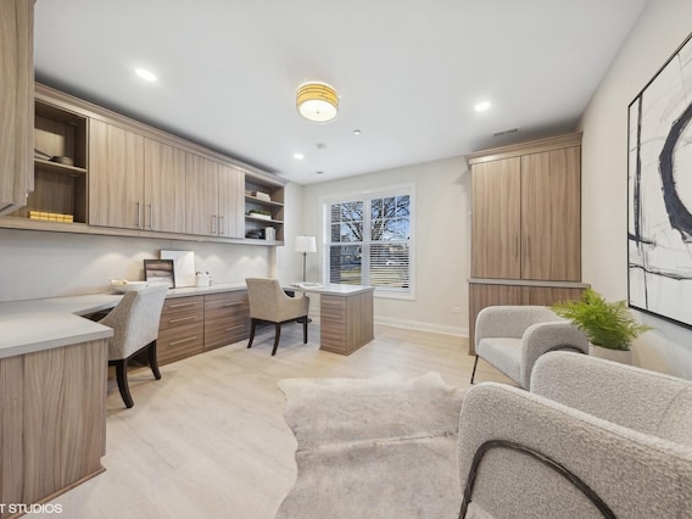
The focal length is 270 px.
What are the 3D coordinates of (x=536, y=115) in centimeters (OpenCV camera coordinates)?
(200, -151, 273)

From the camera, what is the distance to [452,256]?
3981 mm

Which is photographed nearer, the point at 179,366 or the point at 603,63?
the point at 603,63

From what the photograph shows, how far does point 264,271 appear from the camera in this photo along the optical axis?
4.79m

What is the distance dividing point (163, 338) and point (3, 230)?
61.0 inches

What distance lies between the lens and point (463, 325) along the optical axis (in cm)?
385

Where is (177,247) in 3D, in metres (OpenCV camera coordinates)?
(-2.20, -0.15, 3.53)

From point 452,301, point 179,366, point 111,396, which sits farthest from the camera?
point 452,301

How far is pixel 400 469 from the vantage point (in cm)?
144

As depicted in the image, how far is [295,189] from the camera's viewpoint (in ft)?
17.4

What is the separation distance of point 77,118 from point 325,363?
3316mm

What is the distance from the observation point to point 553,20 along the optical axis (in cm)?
164

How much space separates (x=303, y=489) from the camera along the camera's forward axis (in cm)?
132

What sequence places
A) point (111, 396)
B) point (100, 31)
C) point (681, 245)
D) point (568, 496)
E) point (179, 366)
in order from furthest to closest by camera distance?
point (179, 366), point (111, 396), point (100, 31), point (681, 245), point (568, 496)

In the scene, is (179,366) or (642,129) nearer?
(642,129)

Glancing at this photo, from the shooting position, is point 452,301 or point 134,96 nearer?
point 134,96

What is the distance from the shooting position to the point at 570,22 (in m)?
1.66

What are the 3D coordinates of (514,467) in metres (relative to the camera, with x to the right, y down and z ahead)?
(0.48, 0.59, 0.75)

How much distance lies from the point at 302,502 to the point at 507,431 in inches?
41.4

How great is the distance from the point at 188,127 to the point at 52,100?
3.45ft

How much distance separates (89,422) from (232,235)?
262 cm

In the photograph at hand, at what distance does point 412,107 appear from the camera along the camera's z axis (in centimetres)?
264

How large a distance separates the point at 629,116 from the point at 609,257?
996mm
